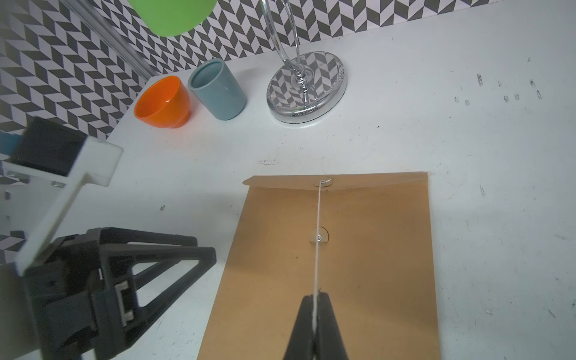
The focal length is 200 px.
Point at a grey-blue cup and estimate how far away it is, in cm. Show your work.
Position in the image: (213, 84)
Edge pixels: (202, 104), (233, 76)
Apparent size = √((233 − 202)² + (104 − 76)²) = 42 px
Real size ≈ 7.2 cm
Distance from the camera = focal length × real size / apparent size = 200 × 7.2 / 42 = 34.3 cm
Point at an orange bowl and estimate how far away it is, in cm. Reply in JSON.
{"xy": [157, 115], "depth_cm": 38.1}
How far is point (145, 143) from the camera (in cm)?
45.1
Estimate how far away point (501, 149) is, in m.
0.226
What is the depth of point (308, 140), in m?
0.314
